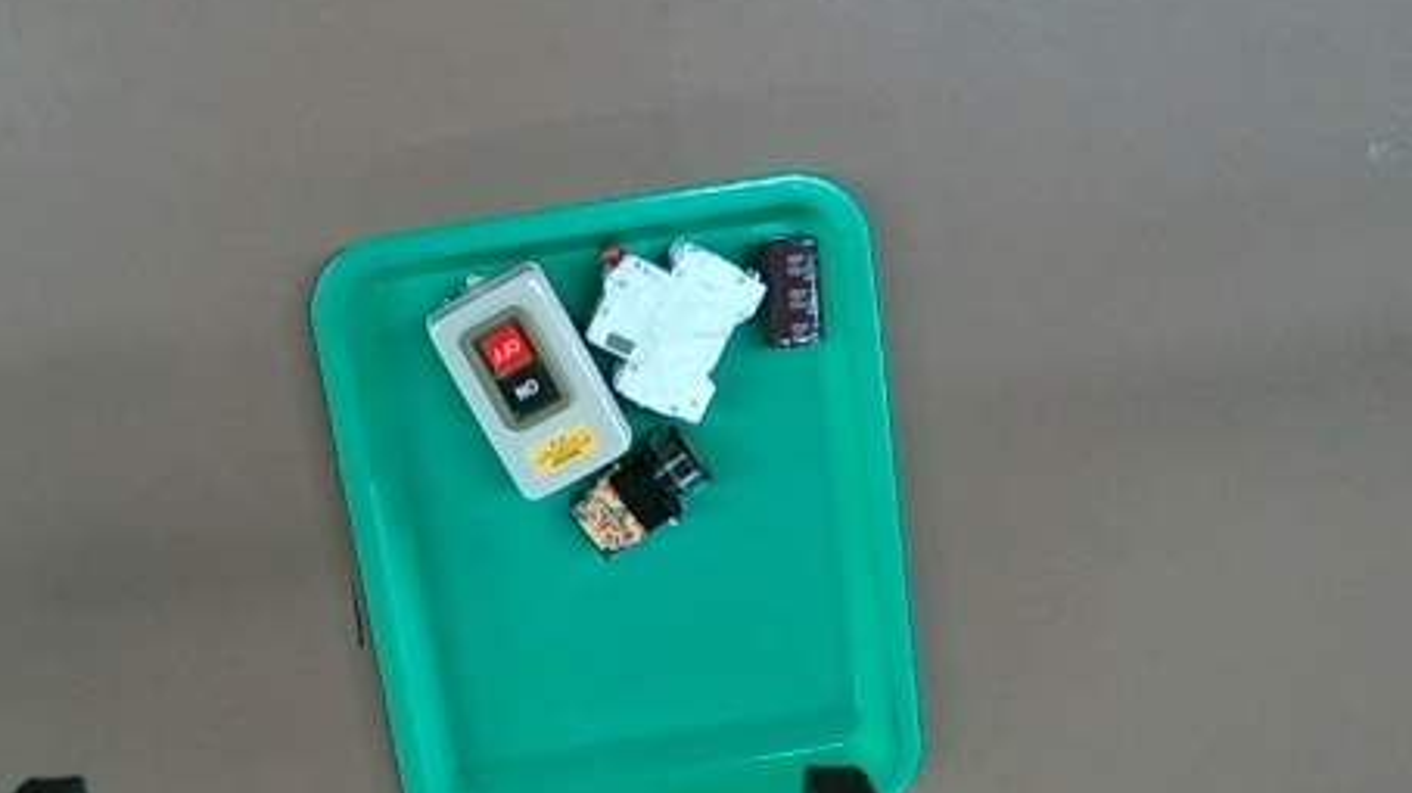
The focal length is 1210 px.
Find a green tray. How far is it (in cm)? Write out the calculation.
Location: (648, 698)
Endpoints: (359, 565), (894, 484)
Size in the image = sqrt((894 - 359)^2 + (565 - 484)^2) = 541 px
Real size ≈ 27.0 cm
Distance = focal length * real size / size in the image = 1210 * 27.0 / 541 = 60.4 cm
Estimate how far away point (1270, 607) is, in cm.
63.2
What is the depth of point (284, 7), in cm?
56.5
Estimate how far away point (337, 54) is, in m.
0.570
